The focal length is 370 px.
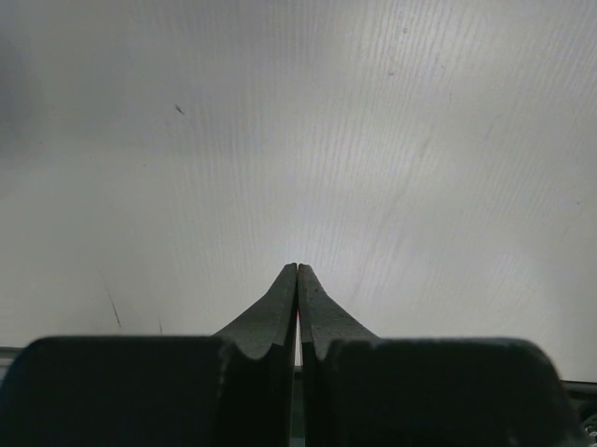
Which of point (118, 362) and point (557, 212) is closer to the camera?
point (118, 362)

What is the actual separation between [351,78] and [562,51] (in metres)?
0.120

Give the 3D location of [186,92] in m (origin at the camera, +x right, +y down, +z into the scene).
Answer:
(-0.067, -0.083, 0.225)

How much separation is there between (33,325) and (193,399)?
0.428 meters

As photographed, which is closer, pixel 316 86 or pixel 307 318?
pixel 307 318

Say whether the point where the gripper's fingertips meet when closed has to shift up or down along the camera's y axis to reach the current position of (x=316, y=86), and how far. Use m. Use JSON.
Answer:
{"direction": "up", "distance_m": 0.102}

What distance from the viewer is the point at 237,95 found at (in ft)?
0.740

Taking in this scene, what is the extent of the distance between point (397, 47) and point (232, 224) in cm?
16.6

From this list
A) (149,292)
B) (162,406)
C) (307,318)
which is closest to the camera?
(162,406)

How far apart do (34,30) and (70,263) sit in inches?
7.17

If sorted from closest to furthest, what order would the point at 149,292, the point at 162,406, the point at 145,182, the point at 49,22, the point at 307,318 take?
1. the point at 162,406
2. the point at 307,318
3. the point at 49,22
4. the point at 145,182
5. the point at 149,292

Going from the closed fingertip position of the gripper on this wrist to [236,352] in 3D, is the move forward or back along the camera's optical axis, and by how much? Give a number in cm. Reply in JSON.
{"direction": "back", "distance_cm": 11.3}

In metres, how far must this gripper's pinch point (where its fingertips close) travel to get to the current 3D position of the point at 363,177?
0.129

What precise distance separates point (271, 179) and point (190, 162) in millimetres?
57

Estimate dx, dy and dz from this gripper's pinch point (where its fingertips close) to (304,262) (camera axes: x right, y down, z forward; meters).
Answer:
(0.009, 0.011, 0.155)

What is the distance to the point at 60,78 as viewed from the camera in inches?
8.76

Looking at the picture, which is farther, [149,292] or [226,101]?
[149,292]

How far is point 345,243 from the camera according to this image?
292 mm

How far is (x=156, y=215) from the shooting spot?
0.281 meters

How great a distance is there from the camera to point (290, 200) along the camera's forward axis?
0.885 feet

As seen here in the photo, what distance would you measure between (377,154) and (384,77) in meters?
0.049

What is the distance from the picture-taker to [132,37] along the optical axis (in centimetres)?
20.8

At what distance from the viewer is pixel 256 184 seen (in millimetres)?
262

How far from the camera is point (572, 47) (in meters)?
0.204

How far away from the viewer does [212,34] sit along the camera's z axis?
0.676 ft

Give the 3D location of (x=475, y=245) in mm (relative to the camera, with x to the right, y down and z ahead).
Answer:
(143, 14, 289)

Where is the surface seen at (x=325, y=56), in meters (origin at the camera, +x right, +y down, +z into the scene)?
(0.017, -0.099, 0.211)
